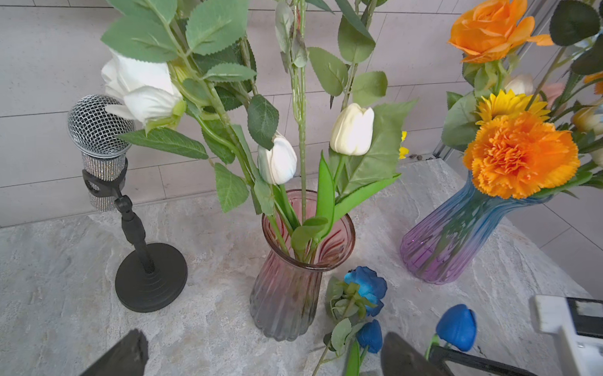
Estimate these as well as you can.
[request] What's the depth to the surface at (x=288, y=176), in cm? Leave out the unit.
[reply] 22.8
[request] what depth is the silver microphone near (x=99, y=130) at
Answer in cm. Leave out the unit.
[reply] 19.5
[request] Judging by depth only, is the surface at (x=242, y=245) nearer to the viewer than the surface at (x=159, y=320)? Answer yes or no.
[reply] no
[request] What depth does the camera see the surface at (x=33, y=115) at, in cm? Leave out the unit.
[reply] 34.0
[request] The surface at (x=185, y=70) closer than the surface at (x=144, y=56)? Answer yes or no.
[reply] no
[request] How far is the surface at (x=148, y=112) from me, looking through this camera, in cm? Leave out the unit.
[reply] 15.3
[request] Between the silver microphone near (x=99, y=130) and the surface at (x=242, y=245), how far is it, in cm? Leave out the unit.
[reply] 33.1
